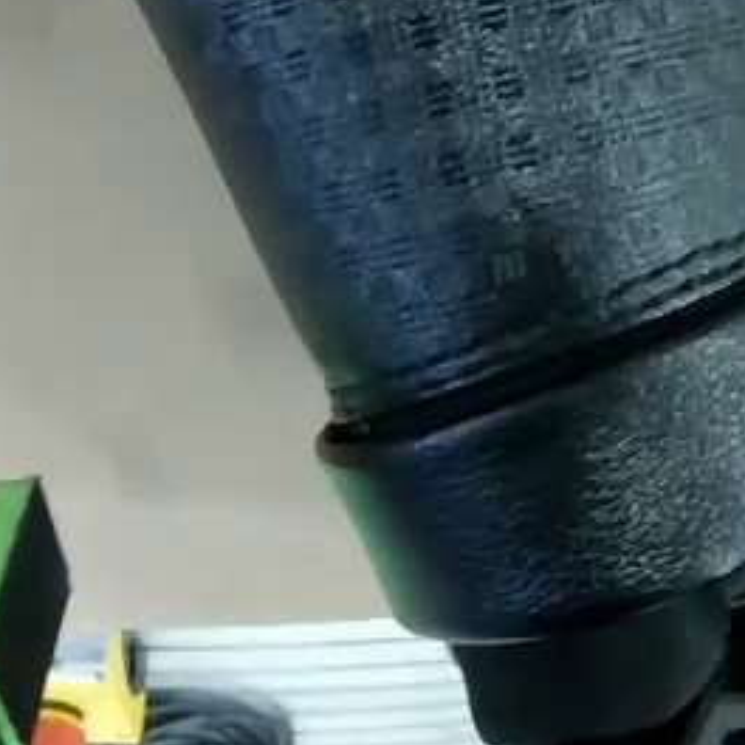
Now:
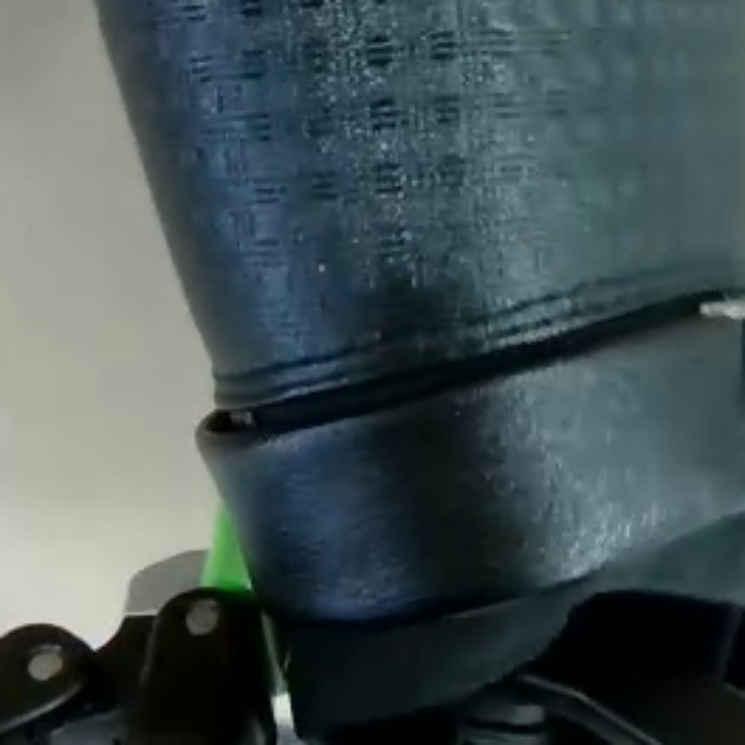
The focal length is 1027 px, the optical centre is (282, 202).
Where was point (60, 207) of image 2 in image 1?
[56, 176]
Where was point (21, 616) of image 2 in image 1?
out of view
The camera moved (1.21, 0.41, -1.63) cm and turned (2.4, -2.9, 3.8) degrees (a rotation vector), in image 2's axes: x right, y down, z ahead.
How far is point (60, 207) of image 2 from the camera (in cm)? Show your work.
Match in image 1: (56, 176)
Lens distortion: small
With the camera's turn undone = (56, 176) rotated by (-2.4, 2.9, -3.8) degrees = (110, 232)
Disparity in x = 110 − 60 = 50 px
Pixels from centre = 110 − 282 = -172 px
Depth = (focal length × move right − pixels from centre × move ahead) ÷ disparity = (1027 × 1.21 − (-172) × (-1.63)) ÷ 50 = (1242.67 − 280.36) ÷ 50 = 962.31 ÷ 50 = 19.2 cm
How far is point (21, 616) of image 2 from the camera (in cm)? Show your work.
Match in image 1: out of view, so can't triangulate
Depth ≈ 27.1 cm
